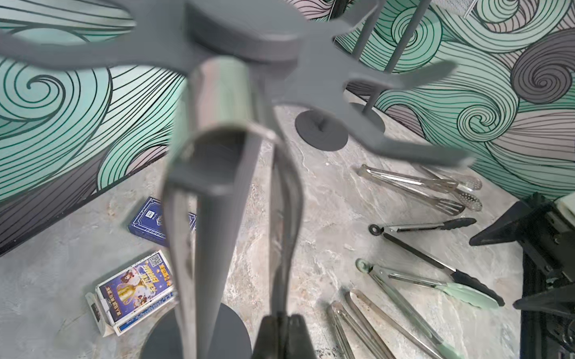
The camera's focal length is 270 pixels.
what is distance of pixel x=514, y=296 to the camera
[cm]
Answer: Roughly 54.8 cm.
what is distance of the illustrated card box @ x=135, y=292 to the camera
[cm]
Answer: Roughly 37.1 cm.
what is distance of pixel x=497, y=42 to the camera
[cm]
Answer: Roughly 66.0 cm.
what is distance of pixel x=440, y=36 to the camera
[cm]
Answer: Roughly 71.6 cm.
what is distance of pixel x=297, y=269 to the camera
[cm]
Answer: Roughly 47.5 cm.
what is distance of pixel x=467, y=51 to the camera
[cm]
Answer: Roughly 70.3 cm.
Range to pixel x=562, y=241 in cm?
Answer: Roughly 33.1 cm.
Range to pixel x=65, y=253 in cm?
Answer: Roughly 39.3 cm.
